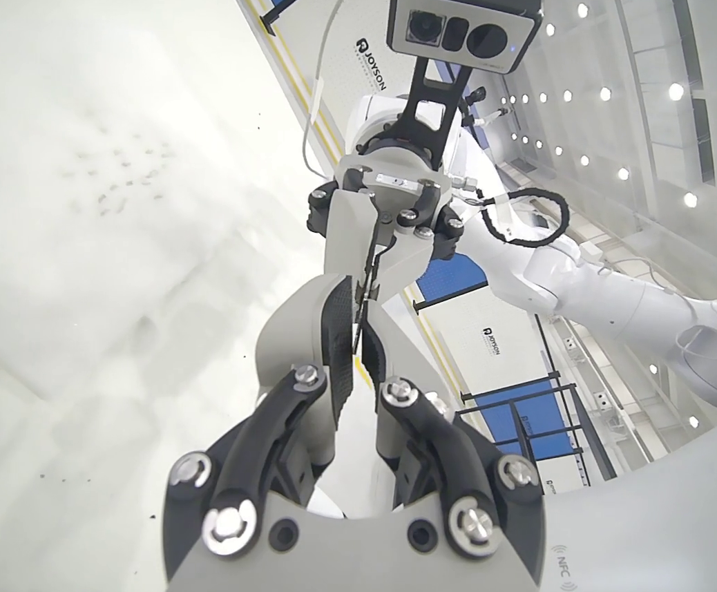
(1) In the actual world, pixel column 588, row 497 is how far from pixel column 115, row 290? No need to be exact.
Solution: 46 centimetres
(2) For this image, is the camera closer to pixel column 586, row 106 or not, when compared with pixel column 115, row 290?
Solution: No
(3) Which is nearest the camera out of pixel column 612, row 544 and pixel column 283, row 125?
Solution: Pixel column 612, row 544
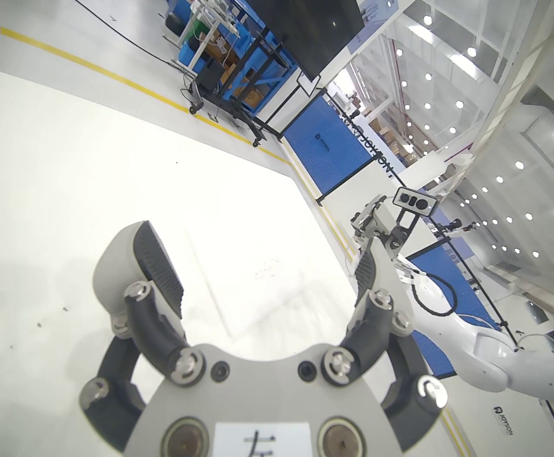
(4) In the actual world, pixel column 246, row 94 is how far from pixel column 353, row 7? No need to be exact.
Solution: 137 centimetres
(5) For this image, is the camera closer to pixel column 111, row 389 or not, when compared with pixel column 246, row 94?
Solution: Yes
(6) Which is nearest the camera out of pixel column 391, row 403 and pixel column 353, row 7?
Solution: Pixel column 391, row 403
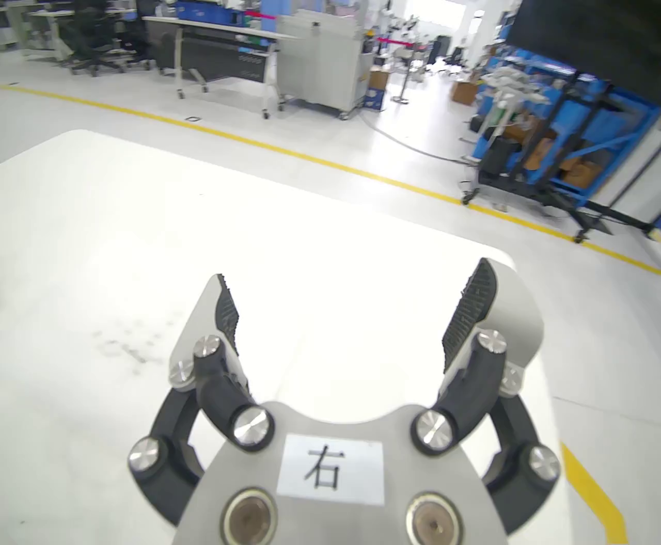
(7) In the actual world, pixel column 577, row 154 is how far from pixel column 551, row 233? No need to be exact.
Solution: 62 centimetres
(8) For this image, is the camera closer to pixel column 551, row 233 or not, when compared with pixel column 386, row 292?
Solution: No
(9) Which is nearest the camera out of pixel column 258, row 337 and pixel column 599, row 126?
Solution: Pixel column 258, row 337
